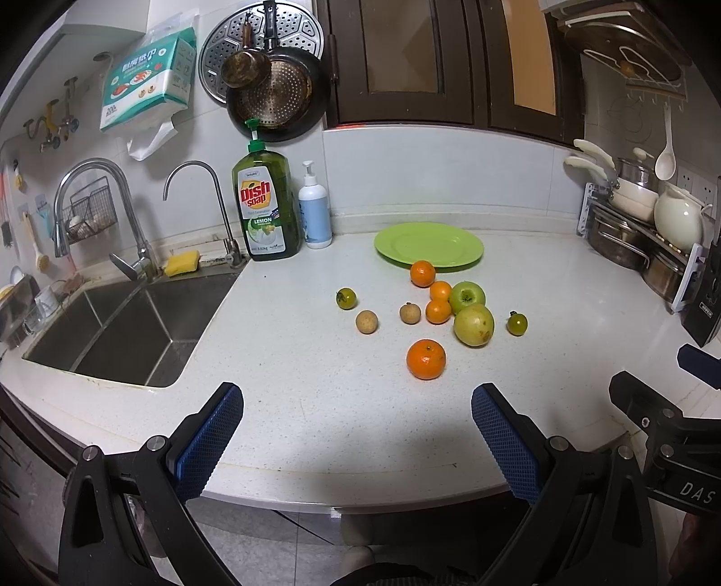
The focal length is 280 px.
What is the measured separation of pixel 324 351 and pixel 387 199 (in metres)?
0.43

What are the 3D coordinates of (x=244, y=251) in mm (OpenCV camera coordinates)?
(-266, -127, 609)

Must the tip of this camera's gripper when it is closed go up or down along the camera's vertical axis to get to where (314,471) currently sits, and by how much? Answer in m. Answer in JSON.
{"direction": "down", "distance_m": 0.109}

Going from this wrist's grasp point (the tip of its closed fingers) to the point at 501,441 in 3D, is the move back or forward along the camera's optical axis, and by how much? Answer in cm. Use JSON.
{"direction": "back", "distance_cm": 5.2}

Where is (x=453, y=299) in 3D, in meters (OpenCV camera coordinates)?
(0.125, -0.007, 0.345)

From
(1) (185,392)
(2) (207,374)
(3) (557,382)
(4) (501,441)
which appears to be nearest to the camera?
(4) (501,441)

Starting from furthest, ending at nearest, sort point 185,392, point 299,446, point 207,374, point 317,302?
1. point 317,302
2. point 207,374
3. point 185,392
4. point 299,446

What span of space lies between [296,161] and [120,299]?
1.889 ft

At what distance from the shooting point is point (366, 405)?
265mm

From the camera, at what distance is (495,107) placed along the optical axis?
0.51m

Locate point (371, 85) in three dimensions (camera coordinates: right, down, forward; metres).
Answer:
(0.036, -0.527, 0.511)

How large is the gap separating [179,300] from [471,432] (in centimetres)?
69.0

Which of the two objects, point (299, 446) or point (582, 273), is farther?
point (582, 273)

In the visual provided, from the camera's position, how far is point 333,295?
16.95 inches

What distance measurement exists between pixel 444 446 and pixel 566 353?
0.708ft

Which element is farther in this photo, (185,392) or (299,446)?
(185,392)

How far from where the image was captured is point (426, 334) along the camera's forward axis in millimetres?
341

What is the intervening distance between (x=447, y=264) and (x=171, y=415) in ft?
1.54

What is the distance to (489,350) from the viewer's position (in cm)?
30.8

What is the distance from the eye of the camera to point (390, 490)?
19.0 centimetres

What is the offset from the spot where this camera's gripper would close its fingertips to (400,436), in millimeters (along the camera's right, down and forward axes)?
(40, 85, 102)

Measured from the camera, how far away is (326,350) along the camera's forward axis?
0.33 metres

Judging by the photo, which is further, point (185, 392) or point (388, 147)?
point (388, 147)

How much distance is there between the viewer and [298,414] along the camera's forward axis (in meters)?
0.26

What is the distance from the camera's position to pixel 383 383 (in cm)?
28.4

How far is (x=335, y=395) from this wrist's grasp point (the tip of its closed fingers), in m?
0.16

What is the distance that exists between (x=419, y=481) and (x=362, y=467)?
1.98 inches
